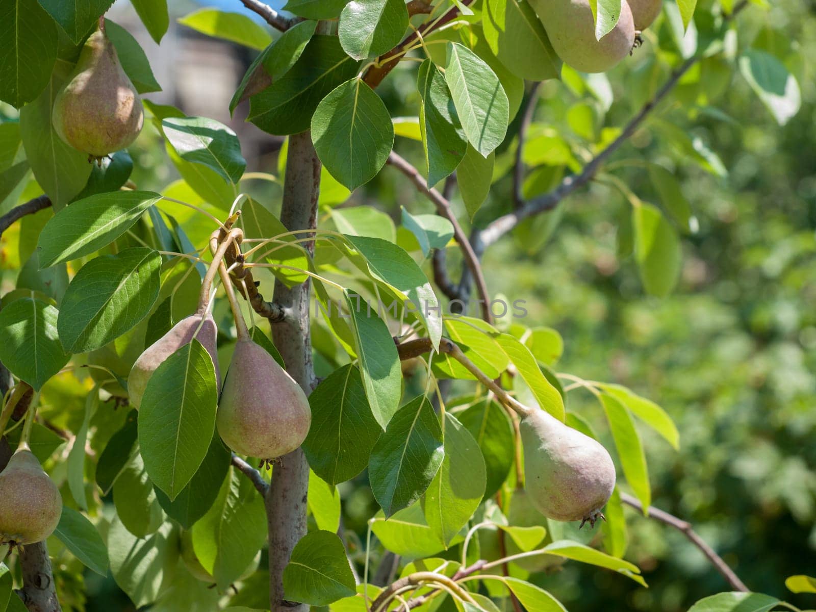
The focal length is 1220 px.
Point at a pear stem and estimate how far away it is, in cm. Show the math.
Location: (228, 283)
Edge pixels: (214, 231), (243, 338)
Size in pixels = √((243 - 214)² + (338 - 231)²) = 111 px
Physical size ≈ 5.3 cm
Depth = focal length · physical size / size in pixels = 1220 · 5.3 / 111 = 58.3 cm
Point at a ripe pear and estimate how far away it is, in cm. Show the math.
Location: (99, 102)
Edge pixels: (97, 156), (99, 30)
Size in pixels = √((99 - 97)² + (156 - 30)²) = 126 px
Physical size ≈ 6.4 cm
Depth = focal length · physical size / size in pixels = 1220 · 6.4 / 126 = 62.0 cm
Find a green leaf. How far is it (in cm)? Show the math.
Location: (178, 417)
Edge pixels: (165, 492), (194, 338)
Size in pixels = √((194 - 165)² + (492 - 338)²) = 157 px
Physical size ≈ 7.1 cm
Depth = focal length · physical size / size in pixels = 1220 · 7.1 / 157 = 55.2 cm
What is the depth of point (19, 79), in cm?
63.2
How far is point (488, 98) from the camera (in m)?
0.610
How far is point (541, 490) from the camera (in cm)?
61.6
